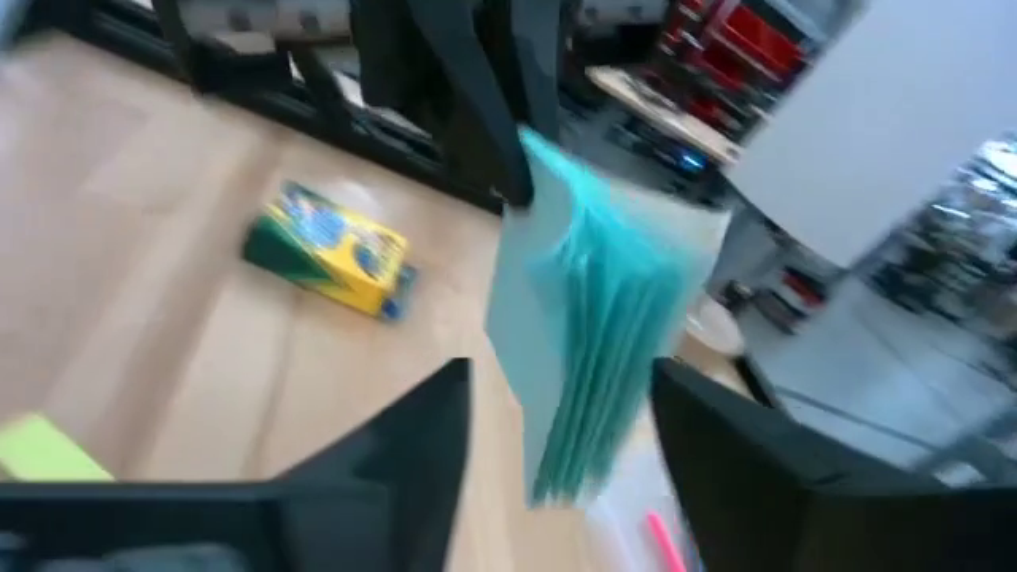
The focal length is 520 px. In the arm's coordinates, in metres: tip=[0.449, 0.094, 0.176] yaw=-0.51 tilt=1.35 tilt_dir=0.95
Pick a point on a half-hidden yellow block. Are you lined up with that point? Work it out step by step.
Half-hidden yellow block: pixel (40, 453)
Where the gripper would land if lowered straight down: below the image
Error right in the image ≈ -0.132 m
Error up in the image ≈ 0.051 m
Image right, in the arm's axes = (cos(yaw), sin(yaw)) = (cos(-0.51), sin(-0.51)) = (0.873, -0.488)
Image up, in the arm's axes = (-sin(yaw), cos(yaw)) = (0.488, 0.873)
Move = error right · image right + error up · image up = -0.132 · (0.873, -0.488) + 0.051 · (0.488, 0.873) = (-0.090, 0.109) m
New position = tip + move = (0.449, 0.094) + (-0.090, 0.109) = (0.359, 0.203) m
Distance to move = √((-0.090)² + 0.109²) = 0.141 m
Lined up (within 0.02 m)? 0.141 ≥ 0.02, so no
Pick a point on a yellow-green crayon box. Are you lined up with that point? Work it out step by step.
Yellow-green crayon box: pixel (315, 243)
Where the gripper would land if lowered straight down: below the image
Error right in the image ≈ -0.082 m
Error up in the image ≈ 0.218 m
Image right, in the arm's axes = (cos(yaw), sin(yaw)) = (cos(-0.51), sin(-0.51)) = (0.873, -0.488)
Image up, in the arm's axes = (-sin(yaw), cos(yaw)) = (0.488, 0.873)
Move = error right · image right + error up · image up = -0.082 · (0.873, -0.488) + 0.218 · (0.488, 0.873) = (0.035, 0.230) m
New position = tip + move = (0.449, 0.094) + (0.035, 0.230) = (0.484, 0.324) m
Distance to move = √(0.035² + 0.230²) = 0.233 m
Lined up (within 0.02 m)? 0.233 ≥ 0.02, so no
